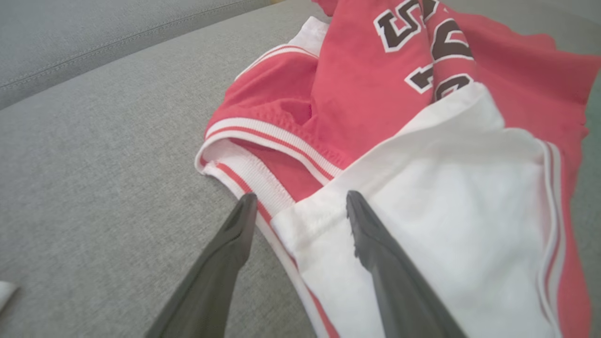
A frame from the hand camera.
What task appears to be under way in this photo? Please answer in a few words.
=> Handling or folding clothing.
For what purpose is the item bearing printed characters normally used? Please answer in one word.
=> Wearing
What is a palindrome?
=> A palindrome is a word or phrase that reads the same forwards and backwards.
Camera-to-spot at column 450, row 196 range? Tell me briefly.
=> It's about 91mm away.
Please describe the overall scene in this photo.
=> Red and white fabric items, one of them printed with dark characters outlined in white, lie loosely on a grey fabric surface. Two dark gripper fingers extend from the bottom of the view towards the white fabric. A small white item is partly visible at the left edge.
